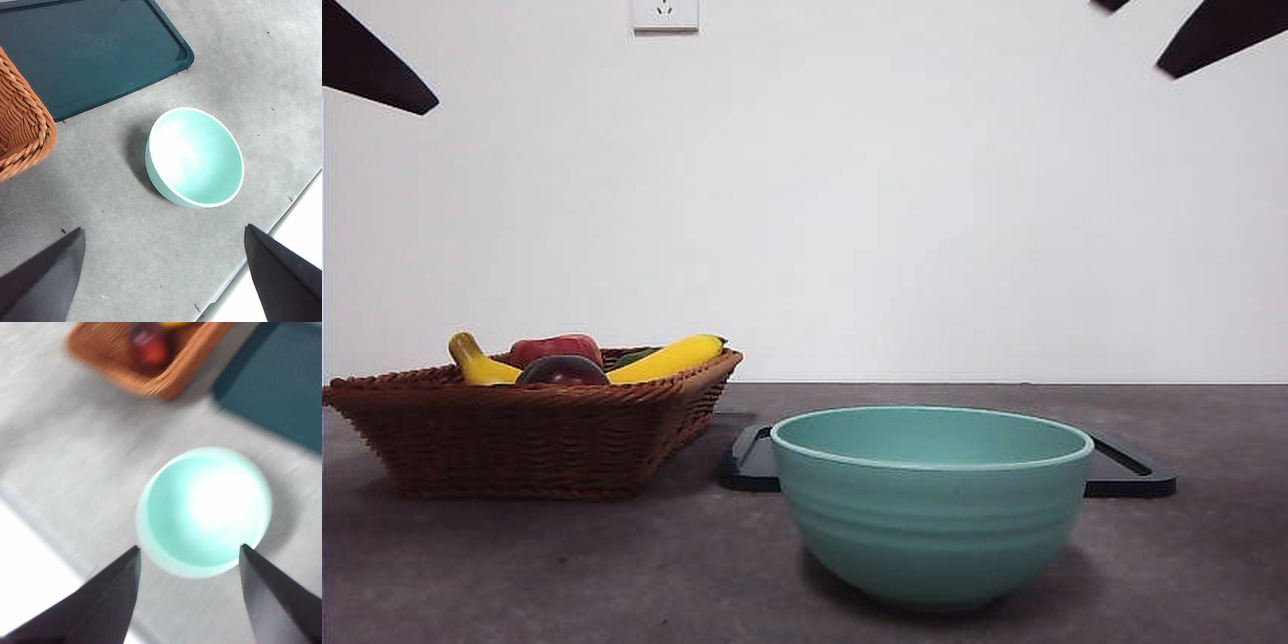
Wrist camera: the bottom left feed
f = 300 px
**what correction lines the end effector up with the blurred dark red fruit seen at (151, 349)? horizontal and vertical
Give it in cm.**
4.7 centimeters left and 8.9 centimeters up, then it's aligned.

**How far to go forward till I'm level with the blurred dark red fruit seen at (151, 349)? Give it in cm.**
30.9 centimeters forward.

